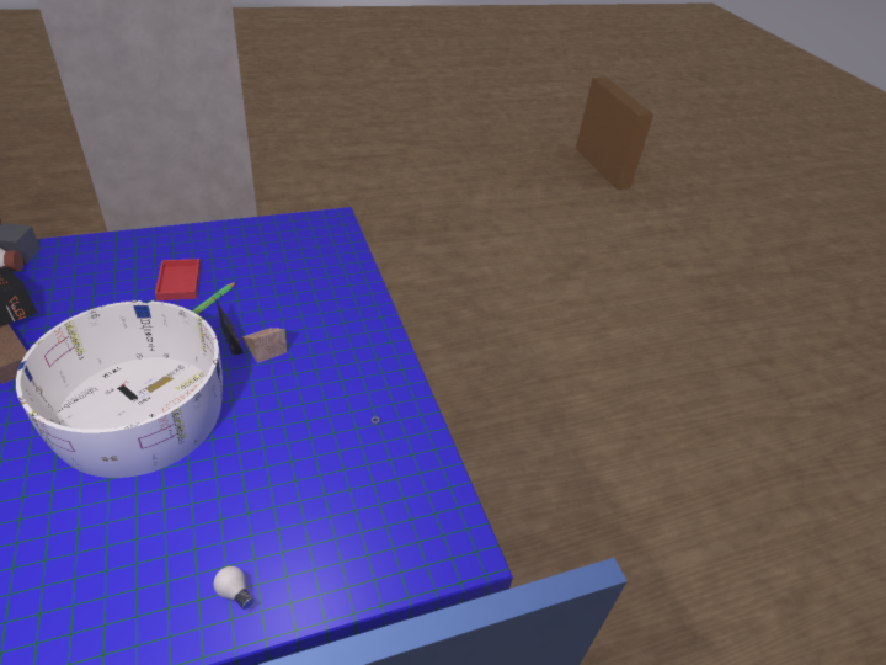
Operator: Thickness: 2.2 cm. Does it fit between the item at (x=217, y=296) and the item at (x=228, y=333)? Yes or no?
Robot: yes
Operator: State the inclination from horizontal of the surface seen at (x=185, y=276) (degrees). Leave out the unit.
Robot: 0
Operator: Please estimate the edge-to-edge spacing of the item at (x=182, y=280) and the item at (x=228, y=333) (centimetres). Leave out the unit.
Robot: 7.6
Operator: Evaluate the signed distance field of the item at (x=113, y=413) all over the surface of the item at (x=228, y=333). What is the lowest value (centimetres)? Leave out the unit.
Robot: 3.5
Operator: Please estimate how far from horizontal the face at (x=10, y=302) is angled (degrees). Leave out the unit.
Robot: 73
